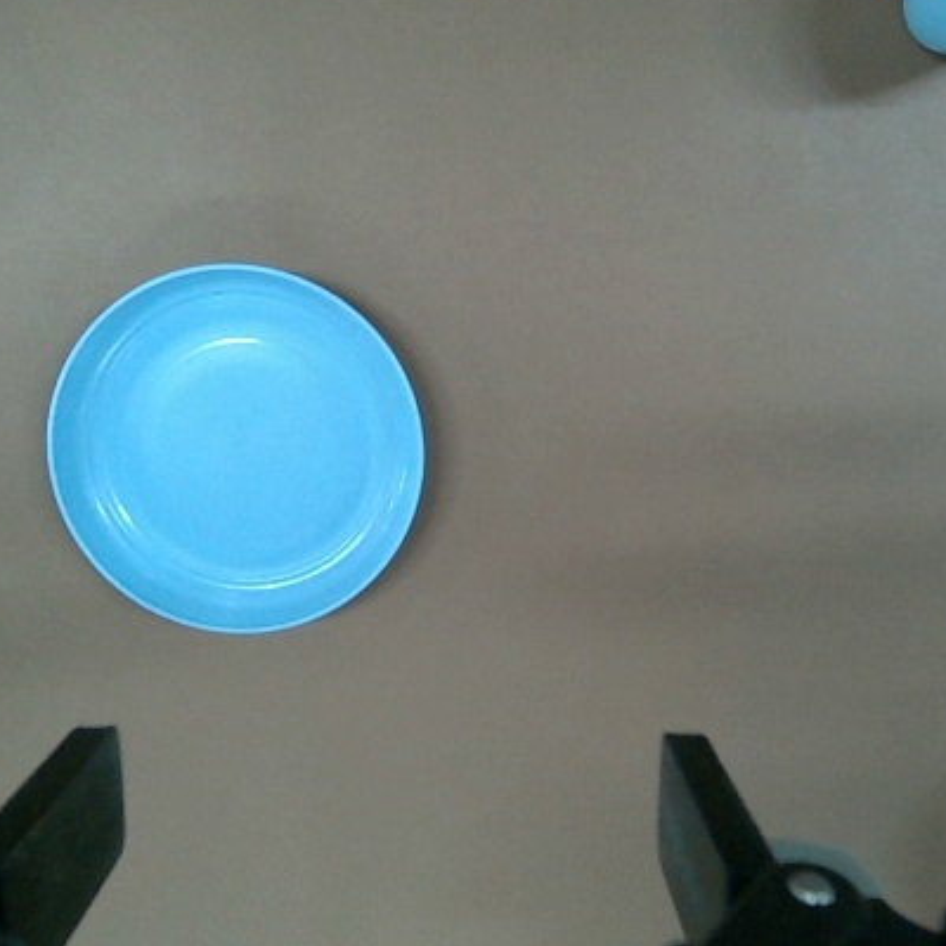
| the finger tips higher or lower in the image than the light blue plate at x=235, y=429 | lower |
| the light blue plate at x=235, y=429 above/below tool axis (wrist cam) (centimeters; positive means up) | +1.6 |
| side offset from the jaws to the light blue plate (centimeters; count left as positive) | +11.0 |
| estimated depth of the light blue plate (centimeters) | 50.5 |
